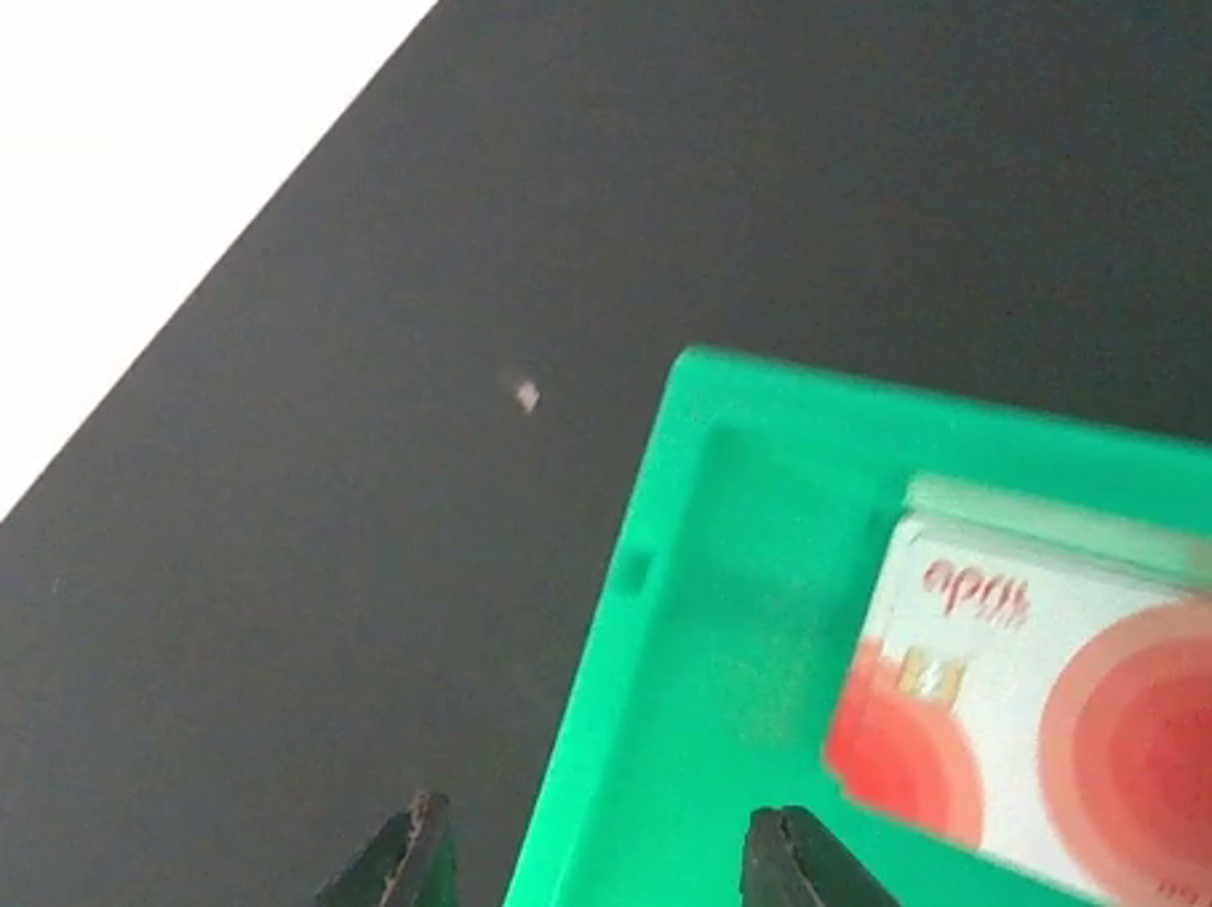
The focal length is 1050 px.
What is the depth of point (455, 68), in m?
0.334
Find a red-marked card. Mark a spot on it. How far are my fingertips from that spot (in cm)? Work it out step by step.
Where the fingertips would meet: at (598, 863), depth ≈ 9.6 cm
Red-marked card: at (1210, 764), depth ≈ 16.8 cm
Forward = object depth − fingertip depth = 16.8 − 9.6 = 7.2 cm
Right of the fingertips ≈ 10.2 cm
Down from the fingertips ≈ 1.0 cm
Straight-line distance = √(forward² + right² + down²) = √(7.2² + 10.2² + 1.0²) = 12.5 cm
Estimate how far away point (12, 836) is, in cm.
40.2
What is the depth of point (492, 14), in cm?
32.9
